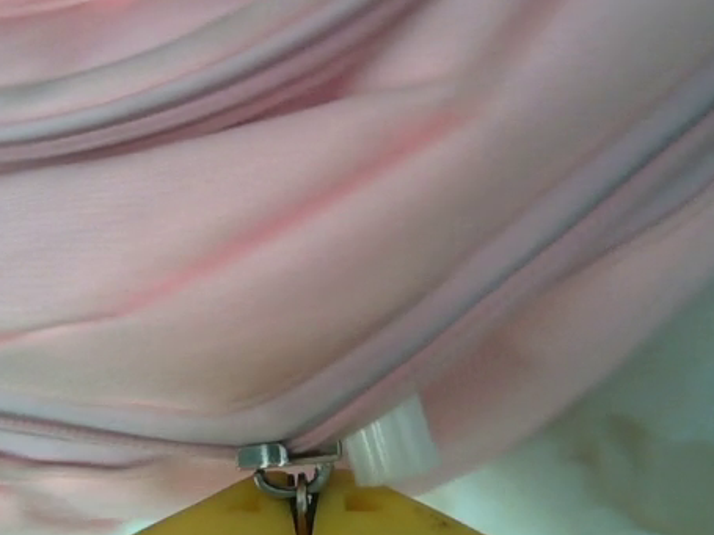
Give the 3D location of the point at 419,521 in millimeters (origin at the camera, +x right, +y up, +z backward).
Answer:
(7, -30, -74)

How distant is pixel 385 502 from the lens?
0.080m

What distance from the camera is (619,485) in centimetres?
14.5

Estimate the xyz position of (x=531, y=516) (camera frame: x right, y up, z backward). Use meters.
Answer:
(0.041, -0.059, -0.148)

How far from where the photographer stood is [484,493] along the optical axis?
0.496 ft

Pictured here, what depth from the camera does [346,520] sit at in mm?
75

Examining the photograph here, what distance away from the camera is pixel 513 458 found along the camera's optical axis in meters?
0.151

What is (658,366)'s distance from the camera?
148 mm

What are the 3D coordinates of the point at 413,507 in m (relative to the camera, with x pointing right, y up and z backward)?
(0.007, -0.030, -0.078)

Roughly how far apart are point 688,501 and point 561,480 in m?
0.026

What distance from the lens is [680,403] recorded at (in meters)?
0.145

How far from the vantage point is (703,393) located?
14.4 cm

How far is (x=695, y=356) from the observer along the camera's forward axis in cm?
14.6

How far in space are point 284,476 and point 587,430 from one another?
9.0 centimetres
